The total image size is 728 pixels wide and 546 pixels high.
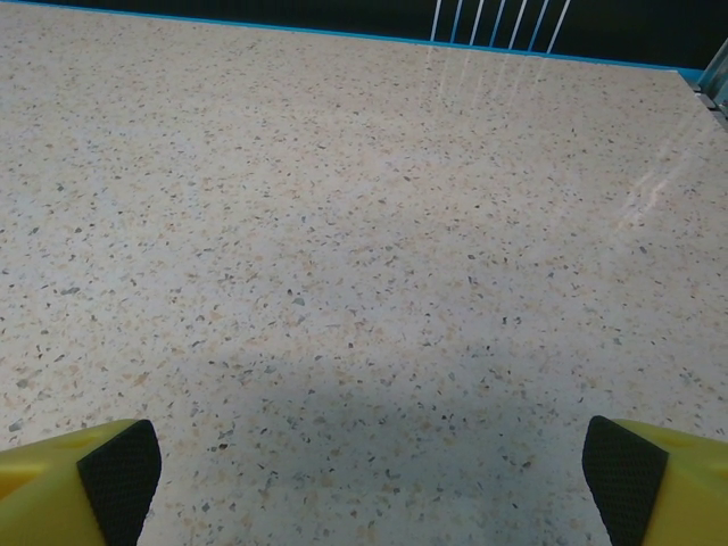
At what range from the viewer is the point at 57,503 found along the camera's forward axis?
64 mm

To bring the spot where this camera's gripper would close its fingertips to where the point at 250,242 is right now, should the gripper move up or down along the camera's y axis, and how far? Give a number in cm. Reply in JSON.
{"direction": "up", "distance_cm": 5.2}

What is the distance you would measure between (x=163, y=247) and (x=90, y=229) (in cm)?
4.0

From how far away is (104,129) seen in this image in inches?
10.67

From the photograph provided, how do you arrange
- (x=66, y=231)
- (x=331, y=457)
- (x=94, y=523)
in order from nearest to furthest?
1. (x=94, y=523)
2. (x=331, y=457)
3. (x=66, y=231)

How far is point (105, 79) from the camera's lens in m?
0.307

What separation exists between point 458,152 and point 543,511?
20.7 centimetres

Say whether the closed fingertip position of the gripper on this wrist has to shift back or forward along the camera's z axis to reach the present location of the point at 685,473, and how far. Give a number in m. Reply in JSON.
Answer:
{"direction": "back", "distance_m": 0.028}

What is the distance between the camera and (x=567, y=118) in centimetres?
32.3

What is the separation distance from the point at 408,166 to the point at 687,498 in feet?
0.759

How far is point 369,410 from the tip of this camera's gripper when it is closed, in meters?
0.082

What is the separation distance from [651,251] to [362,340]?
169mm

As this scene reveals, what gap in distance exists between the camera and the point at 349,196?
0.819 ft

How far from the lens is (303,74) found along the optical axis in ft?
1.091

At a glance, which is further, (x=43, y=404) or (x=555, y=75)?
(x=555, y=75)

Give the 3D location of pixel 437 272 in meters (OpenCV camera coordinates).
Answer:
(0.035, -0.003, 0.219)

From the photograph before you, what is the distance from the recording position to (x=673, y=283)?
227mm

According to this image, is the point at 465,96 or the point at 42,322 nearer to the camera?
the point at 42,322

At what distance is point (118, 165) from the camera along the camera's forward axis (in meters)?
0.251

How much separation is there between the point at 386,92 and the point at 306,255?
169mm

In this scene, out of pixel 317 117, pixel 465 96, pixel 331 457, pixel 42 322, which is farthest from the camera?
pixel 465 96

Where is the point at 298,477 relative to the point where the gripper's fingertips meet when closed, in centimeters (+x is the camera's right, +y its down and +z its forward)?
(-2.5, 3.5, 6.2)

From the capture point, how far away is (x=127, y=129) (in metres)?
0.273

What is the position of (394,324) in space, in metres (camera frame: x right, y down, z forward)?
(0.013, 0.021, 0.199)

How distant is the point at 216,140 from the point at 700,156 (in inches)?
12.79

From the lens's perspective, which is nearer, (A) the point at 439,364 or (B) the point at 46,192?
(A) the point at 439,364

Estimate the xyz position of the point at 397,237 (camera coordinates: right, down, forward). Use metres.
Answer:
(0.017, -0.021, 0.233)
